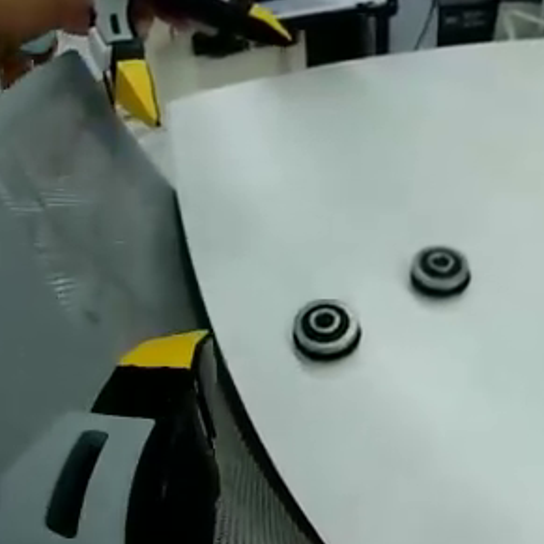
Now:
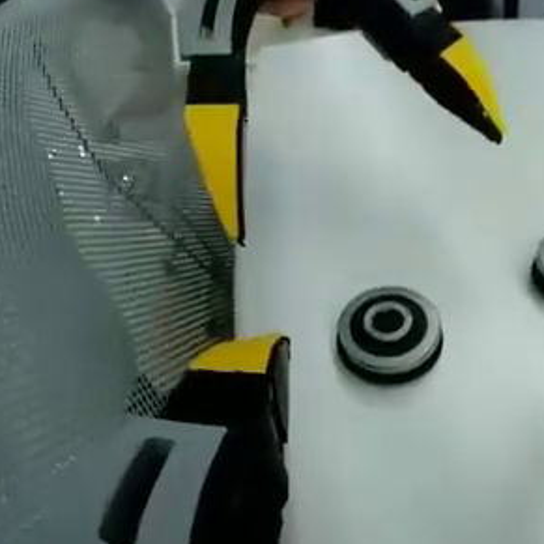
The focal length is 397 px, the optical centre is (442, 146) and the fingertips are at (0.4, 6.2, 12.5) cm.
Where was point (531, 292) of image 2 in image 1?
[412, 290]
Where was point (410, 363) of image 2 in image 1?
[342, 345]
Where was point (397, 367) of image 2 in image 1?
[334, 348]
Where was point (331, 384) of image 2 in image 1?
[290, 365]
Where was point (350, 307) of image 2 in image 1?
[299, 314]
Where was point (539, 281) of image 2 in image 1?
[416, 283]
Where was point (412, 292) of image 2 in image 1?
[334, 301]
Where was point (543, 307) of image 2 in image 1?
[421, 300]
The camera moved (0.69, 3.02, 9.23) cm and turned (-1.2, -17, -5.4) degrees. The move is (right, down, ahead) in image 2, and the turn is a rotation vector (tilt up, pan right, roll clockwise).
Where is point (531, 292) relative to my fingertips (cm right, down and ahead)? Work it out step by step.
Same point in image 1: (412, 290)
Lens distortion: too large to triangulate
Depth by eye: about 18.3 cm
Right of the camera: about 4.4 cm
Down from the camera: about 7.2 cm
From the fingertips = (right, down, depth) - fingertips = (4.4, 7.2, 18.3) - (0.4, 6.2, 12.5) = (4.0, 1.0, 5.8) cm
Is that point where the fingertips would close? no
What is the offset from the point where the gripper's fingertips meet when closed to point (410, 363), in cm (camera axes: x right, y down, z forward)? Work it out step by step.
Same point in image 1: (342, 345)
Lens distortion: too large to triangulate
Depth by eye: about 13.3 cm
Right of the camera: about -1.2 cm
Down from the camera: about 8.2 cm
From the fingertips = (right, down, depth) - fingertips = (-1.2, 8.2, 13.3) - (0.4, 6.2, 12.5) = (-1.6, 2.0, 0.8) cm
Is that point where the fingertips would close? no
